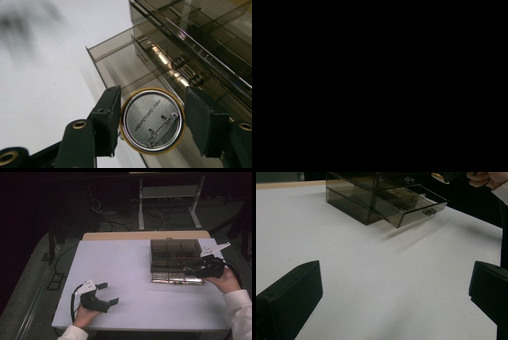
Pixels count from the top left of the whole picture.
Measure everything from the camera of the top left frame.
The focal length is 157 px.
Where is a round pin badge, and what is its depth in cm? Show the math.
Position in the image: (152, 120)
Edges: (147, 153), (158, 89)
Apparent size = sqrt((158 - 147)^2 + (153 - 89)^2) = 65 px
True size: about 3.6 cm
Distance from the camera = focal length * true size / apparent size = 157 * 3.6 / 65 = 8.7 cm
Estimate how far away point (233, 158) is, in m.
0.06
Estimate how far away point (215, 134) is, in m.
0.07
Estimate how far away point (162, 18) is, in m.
0.16
